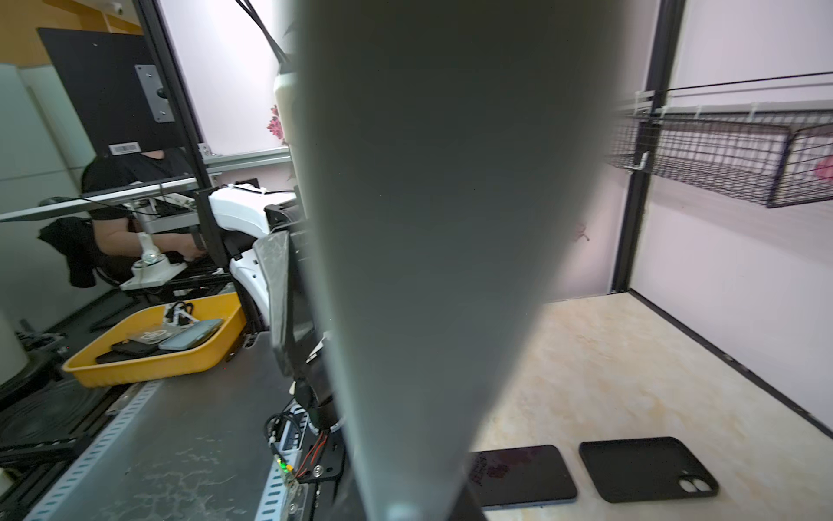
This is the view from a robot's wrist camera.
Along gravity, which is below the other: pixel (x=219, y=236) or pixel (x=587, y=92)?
It's pixel (x=219, y=236).
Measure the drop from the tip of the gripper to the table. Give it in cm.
The drop is 38.0 cm.
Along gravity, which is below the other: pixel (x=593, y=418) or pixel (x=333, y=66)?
It's pixel (x=593, y=418).
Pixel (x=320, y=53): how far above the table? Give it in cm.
Its height is 47.0 cm.
